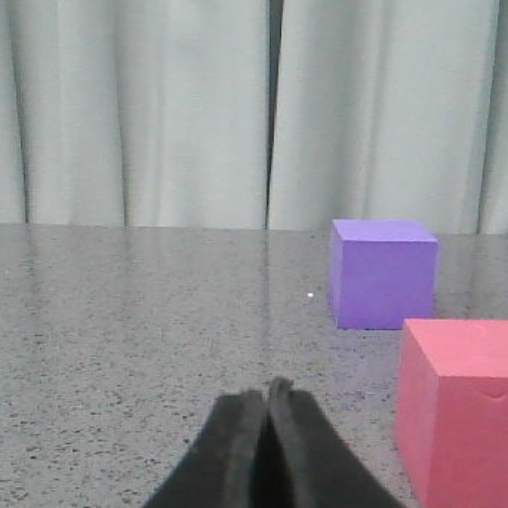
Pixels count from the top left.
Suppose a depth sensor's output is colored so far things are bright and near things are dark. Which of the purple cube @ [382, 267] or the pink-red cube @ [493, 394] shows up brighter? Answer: the purple cube
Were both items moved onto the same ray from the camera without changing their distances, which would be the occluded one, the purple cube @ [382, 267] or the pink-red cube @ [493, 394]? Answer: the purple cube
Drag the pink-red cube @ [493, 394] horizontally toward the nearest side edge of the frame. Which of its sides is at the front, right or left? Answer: right
